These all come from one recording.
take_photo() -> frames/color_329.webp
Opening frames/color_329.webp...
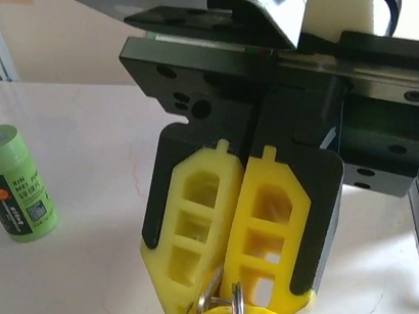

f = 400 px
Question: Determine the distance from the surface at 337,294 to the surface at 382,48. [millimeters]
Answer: Approximately 259 millimetres

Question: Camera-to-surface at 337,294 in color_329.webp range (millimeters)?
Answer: Approximately 316 millimetres

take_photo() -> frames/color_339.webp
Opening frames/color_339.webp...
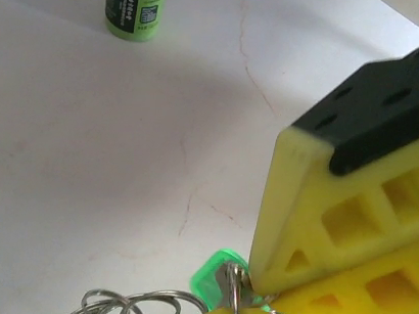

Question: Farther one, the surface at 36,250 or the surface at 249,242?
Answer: The surface at 249,242

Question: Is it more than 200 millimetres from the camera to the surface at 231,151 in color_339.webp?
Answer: Yes

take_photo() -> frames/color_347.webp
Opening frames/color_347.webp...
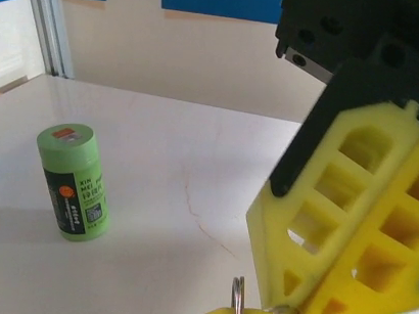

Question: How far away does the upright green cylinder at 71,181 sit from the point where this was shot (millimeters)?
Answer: Approximately 365 millimetres

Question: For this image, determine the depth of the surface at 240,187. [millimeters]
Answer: Approximately 487 millimetres

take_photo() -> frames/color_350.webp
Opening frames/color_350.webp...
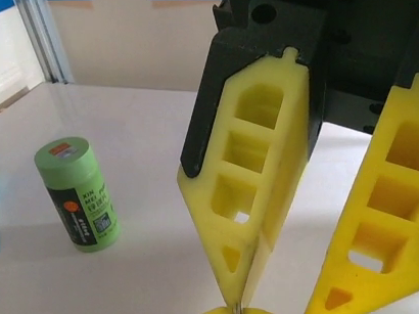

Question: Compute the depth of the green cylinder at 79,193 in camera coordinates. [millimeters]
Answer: Approximately 365 millimetres

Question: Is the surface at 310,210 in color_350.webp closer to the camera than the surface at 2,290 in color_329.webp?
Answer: No

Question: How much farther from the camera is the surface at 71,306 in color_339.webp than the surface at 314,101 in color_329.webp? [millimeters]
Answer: 139 millimetres

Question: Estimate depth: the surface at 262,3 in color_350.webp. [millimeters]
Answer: Approximately 105 millimetres

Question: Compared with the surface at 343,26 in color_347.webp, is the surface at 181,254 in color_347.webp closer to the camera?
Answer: No

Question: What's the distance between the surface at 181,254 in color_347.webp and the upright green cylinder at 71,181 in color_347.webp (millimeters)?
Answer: Approximately 123 millimetres

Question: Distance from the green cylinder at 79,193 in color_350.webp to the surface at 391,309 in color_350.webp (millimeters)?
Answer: Approximately 286 millimetres

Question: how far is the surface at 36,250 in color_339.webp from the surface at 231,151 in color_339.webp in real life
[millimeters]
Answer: Approximately 170 millimetres

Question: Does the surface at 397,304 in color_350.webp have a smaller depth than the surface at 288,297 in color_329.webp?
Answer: No

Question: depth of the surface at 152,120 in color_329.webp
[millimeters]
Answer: Approximately 585 millimetres

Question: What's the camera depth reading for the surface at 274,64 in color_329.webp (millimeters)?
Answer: Approximately 114 millimetres

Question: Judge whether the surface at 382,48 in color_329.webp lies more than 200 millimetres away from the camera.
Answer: No

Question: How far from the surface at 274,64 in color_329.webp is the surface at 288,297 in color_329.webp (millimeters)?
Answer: Approximately 65 millimetres

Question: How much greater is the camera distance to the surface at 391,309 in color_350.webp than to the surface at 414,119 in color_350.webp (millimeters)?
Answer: Approximately 229 millimetres

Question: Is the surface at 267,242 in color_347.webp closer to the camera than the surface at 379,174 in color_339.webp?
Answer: No

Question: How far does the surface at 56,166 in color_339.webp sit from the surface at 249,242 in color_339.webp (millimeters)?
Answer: Approximately 153 millimetres

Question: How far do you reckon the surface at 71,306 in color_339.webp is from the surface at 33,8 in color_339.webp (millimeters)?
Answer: Approximately 266 millimetres

